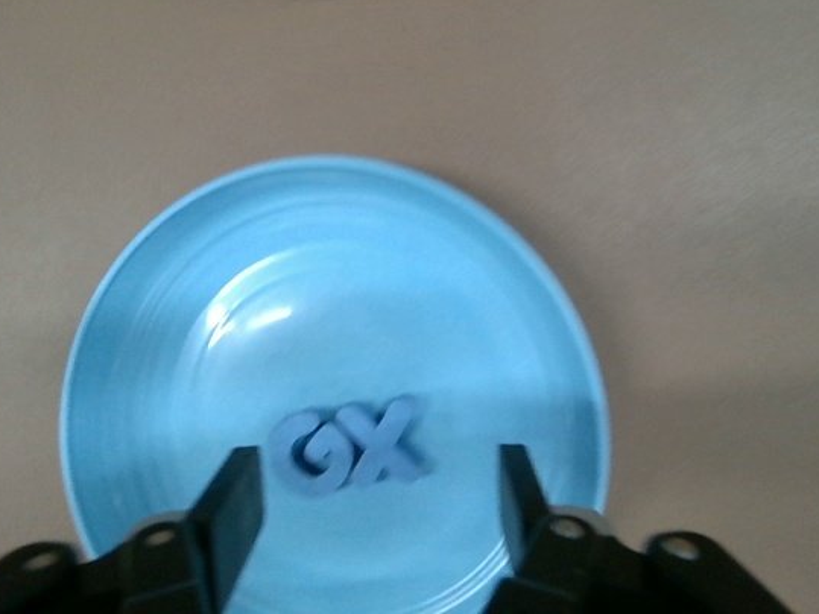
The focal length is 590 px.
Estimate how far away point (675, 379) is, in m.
0.219
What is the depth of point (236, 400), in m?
0.235
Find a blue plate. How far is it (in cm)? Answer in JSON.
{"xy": [335, 313], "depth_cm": 23.1}
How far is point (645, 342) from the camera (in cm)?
22.0
